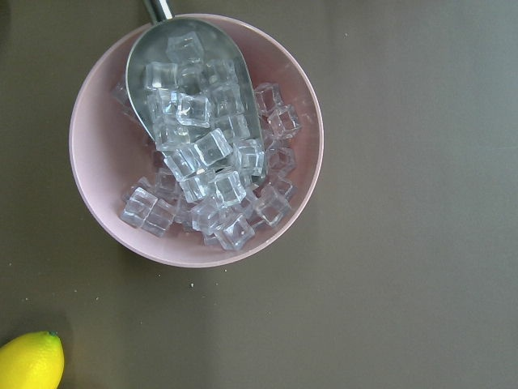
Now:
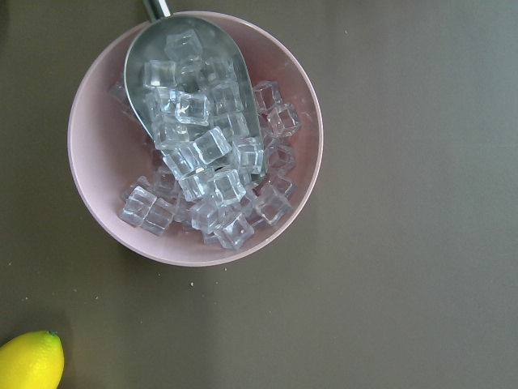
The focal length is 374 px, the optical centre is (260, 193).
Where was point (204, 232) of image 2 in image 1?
[204, 233]
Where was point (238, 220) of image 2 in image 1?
[238, 221]
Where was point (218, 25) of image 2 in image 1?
[219, 27]
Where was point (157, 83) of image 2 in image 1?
[158, 84]
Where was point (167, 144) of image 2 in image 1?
[168, 146]
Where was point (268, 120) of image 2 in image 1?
[268, 122]
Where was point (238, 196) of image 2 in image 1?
[238, 197]
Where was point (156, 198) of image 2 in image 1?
[157, 200]
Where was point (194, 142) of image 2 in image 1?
[195, 143]
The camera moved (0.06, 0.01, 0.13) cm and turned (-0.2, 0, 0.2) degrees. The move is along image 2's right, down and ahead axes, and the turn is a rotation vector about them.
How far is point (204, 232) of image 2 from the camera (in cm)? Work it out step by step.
Match in image 1: (204, 233)
Lens distortion: small
Corrected for the turn = (204, 233) rotated by (0.2, 0, -0.2) degrees = (204, 232)
Disparity in x = 204 - 204 = 0 px, too small to triangulate
Estimated depth ≈ 31.6 cm
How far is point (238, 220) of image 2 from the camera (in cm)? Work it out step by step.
Match in image 1: (238, 221)
Lens distortion: small
Corrected for the turn = (238, 221) rotated by (0.2, 0, -0.2) degrees = (238, 220)
Disparity in x = 238 - 238 = 0 px, too small to triangulate
Estimated depth ≈ 30.7 cm
